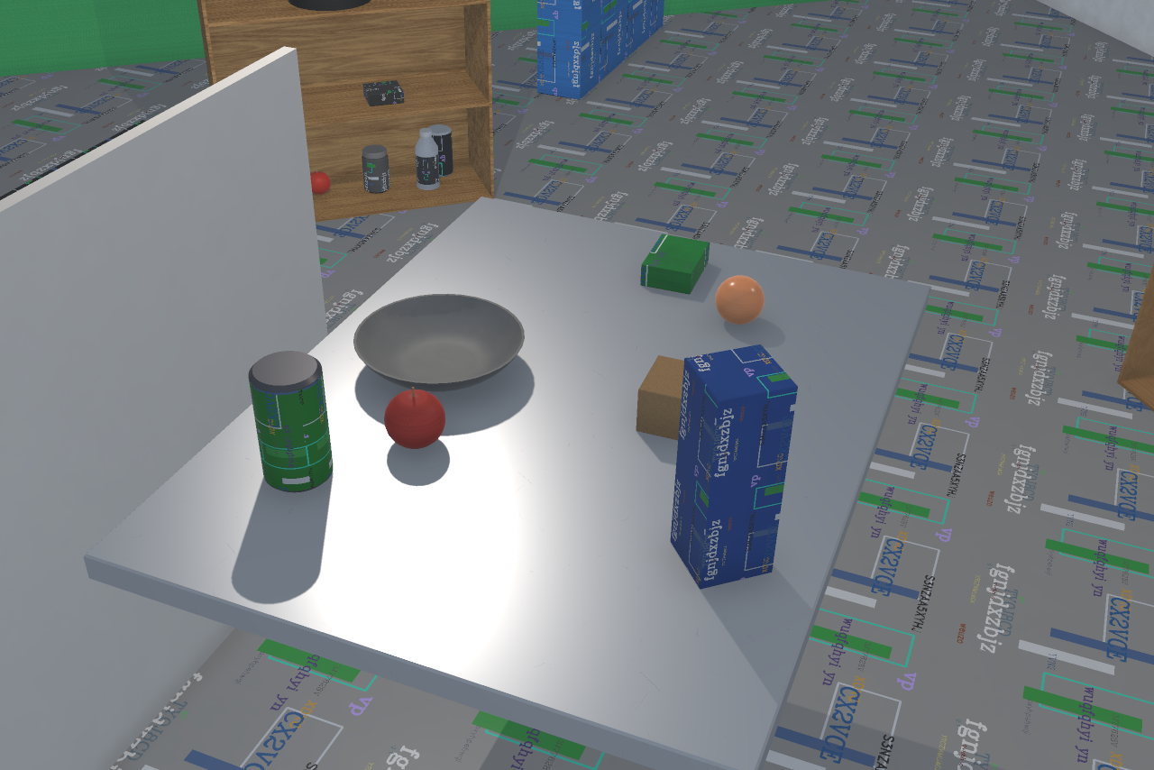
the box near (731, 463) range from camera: 1017 millimetres
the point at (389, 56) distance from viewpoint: 3141 millimetres
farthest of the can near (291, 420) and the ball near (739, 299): The ball
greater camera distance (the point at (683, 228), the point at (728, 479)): The point at (683, 228)
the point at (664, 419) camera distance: 1258 millimetres
